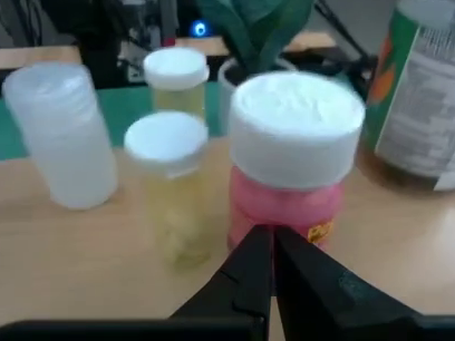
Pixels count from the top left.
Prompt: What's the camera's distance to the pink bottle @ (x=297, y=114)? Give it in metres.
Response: 0.096 metres

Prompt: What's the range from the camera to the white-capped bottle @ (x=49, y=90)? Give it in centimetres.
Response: 14.3 centimetres

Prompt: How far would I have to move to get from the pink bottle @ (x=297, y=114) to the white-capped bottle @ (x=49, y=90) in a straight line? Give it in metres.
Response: 0.104 metres

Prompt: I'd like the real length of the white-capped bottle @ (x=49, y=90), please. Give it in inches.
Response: 2.6 inches

